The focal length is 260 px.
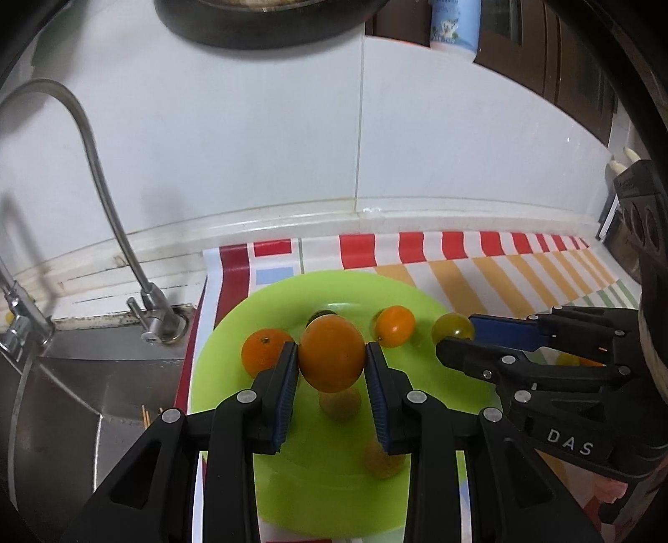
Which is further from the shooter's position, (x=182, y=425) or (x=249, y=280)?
(x=249, y=280)

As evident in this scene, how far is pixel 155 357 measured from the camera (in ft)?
0.69

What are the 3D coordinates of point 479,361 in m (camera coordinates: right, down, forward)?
(0.073, 0.039, 0.108)

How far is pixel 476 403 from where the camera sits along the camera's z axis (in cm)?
15.1

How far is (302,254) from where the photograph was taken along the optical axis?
28.6 centimetres

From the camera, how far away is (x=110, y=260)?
242 millimetres

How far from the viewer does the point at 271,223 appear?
27.3cm

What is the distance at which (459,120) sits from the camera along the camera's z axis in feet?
0.75

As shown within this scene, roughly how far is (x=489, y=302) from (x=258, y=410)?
26.7 cm

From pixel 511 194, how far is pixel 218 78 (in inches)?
16.30

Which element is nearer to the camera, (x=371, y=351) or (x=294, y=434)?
(x=371, y=351)

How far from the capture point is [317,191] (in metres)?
0.27

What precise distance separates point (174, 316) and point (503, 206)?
466 millimetres

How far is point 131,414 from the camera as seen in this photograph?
6.43 inches

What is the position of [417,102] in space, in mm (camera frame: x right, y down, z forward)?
(91, -191, 211)

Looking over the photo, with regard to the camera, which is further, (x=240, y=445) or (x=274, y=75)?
(x=274, y=75)

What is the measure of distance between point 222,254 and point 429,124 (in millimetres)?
274
